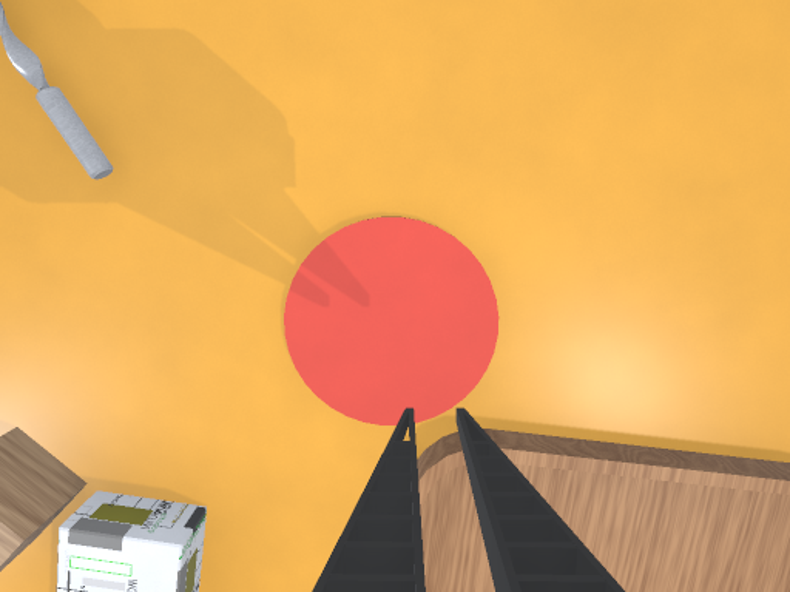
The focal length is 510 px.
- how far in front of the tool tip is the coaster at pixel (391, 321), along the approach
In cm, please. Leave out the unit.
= 5.9
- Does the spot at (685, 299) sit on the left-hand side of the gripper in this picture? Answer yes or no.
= no
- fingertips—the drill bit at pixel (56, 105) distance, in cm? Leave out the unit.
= 18.3
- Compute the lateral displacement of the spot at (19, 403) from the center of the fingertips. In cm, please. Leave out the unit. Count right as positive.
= -18.1
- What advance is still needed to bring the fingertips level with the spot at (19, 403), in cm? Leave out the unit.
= 6.3
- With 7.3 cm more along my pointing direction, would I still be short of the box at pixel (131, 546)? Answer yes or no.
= no
